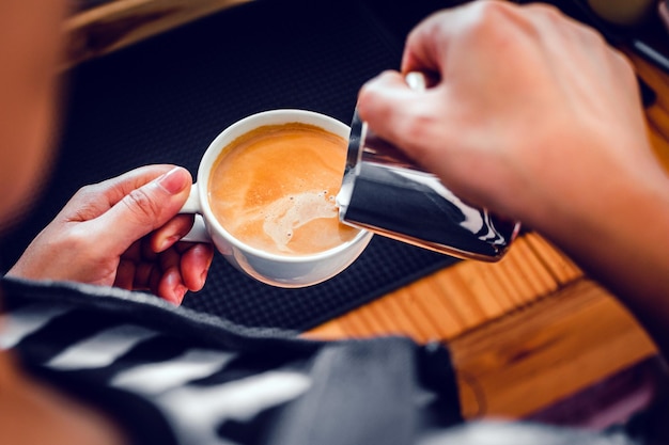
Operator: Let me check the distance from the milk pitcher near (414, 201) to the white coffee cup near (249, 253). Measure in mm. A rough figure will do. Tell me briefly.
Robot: Best guess: 106 millimetres.
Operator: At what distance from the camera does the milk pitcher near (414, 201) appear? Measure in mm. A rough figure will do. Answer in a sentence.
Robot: I'd say 486 millimetres.
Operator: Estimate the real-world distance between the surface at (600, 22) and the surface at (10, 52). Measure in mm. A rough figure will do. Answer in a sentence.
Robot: I'd say 516 millimetres.
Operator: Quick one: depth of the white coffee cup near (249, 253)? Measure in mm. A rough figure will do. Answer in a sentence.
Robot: It's about 543 millimetres away.
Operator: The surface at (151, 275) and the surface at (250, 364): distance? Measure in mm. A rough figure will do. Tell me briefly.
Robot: 221 millimetres
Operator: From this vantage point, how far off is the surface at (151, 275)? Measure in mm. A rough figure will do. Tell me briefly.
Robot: Close to 682 millimetres.
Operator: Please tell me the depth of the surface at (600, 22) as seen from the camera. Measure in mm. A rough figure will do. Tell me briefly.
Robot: Somewhere near 763 millimetres.
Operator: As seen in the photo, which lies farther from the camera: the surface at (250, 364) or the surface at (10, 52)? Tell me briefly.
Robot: The surface at (250, 364).
